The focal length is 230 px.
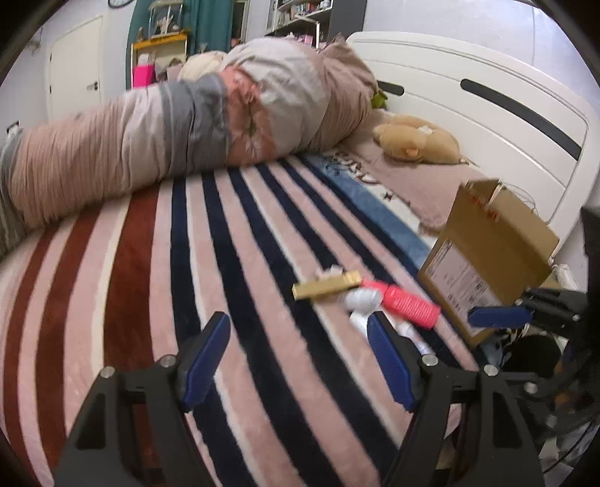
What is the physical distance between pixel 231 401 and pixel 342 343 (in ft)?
0.451

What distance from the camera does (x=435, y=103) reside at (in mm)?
670

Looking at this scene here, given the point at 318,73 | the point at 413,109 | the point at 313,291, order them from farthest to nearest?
the point at 413,109 → the point at 318,73 → the point at 313,291

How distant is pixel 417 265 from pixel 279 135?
42.8cm

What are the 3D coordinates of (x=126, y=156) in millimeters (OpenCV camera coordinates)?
(-353, -199, 339)

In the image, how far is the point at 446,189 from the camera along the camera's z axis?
41.4cm

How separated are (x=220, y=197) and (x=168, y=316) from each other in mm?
279

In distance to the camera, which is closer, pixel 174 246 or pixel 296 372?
pixel 296 372

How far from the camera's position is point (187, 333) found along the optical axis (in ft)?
0.746

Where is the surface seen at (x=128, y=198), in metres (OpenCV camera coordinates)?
(-0.390, -0.126, 0.408)

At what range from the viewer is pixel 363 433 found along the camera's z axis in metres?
0.169

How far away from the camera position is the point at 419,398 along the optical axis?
0.058 metres

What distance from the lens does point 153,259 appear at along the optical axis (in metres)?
0.299

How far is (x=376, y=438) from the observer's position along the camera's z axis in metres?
0.164

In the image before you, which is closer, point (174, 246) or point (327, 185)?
point (174, 246)

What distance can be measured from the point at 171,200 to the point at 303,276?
32.7 cm

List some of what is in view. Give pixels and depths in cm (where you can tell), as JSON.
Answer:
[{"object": "tan plush toy", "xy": [416, 141], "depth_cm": 47.5}, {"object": "cardboard box", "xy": [491, 244], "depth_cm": 19.1}, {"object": "white headboard", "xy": [488, 97]}, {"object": "pink ribbed tube", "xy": [407, 302], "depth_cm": 26.6}, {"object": "rolled duvet", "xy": [180, 124], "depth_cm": 37.9}, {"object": "gold bar", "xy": [327, 285], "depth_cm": 27.8}]

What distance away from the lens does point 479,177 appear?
1.477 ft
